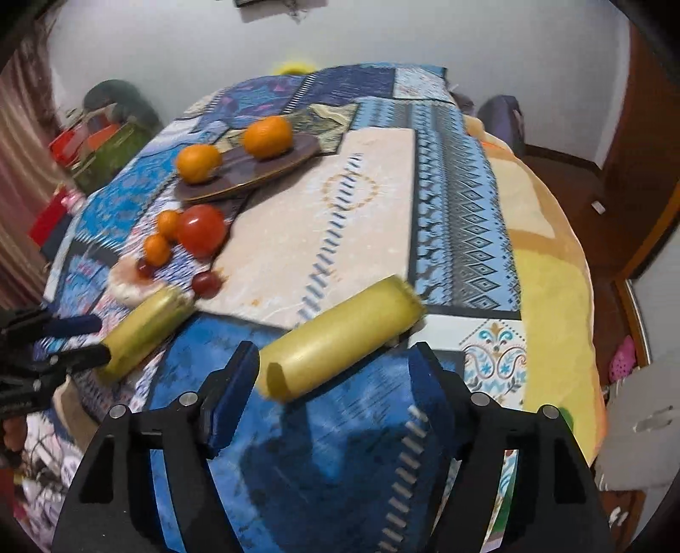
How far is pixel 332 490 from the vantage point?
0.114 metres

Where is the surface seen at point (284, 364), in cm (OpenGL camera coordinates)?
(-2.5, -4.4, -13.5)

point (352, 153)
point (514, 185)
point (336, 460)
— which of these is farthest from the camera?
point (352, 153)

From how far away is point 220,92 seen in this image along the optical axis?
463 millimetres

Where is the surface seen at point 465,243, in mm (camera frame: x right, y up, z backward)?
(106, 30, -188)

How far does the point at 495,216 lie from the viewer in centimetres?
19.8

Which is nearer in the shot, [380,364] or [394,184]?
[380,364]

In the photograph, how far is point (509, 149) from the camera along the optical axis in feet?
1.151

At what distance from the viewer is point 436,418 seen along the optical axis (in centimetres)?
7.6

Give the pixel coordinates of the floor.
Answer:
(567, 181)

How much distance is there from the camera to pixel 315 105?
0.383m

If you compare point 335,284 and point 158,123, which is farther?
point 158,123

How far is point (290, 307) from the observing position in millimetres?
182

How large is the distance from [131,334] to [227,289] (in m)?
0.090

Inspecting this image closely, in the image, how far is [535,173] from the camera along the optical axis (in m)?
1.086

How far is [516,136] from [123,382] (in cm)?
151.3

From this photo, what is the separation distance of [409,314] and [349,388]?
0.183 ft

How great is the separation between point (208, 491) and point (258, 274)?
0.172 metres
